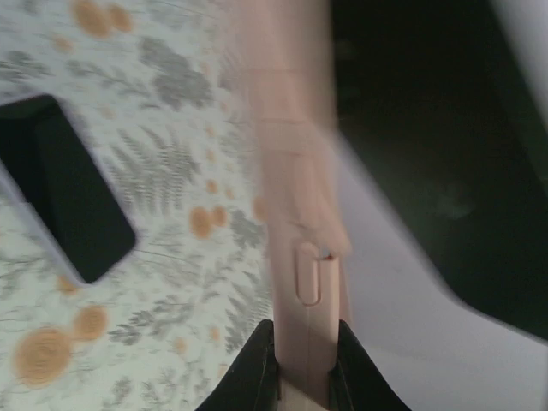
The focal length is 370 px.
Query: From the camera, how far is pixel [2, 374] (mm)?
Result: 252 mm
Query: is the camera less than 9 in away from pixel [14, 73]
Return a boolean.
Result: false
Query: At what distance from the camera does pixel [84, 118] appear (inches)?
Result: 13 in
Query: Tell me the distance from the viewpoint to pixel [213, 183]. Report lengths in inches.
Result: 19 in
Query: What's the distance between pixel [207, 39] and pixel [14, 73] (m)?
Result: 0.31 m
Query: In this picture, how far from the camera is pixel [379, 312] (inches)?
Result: 29 in
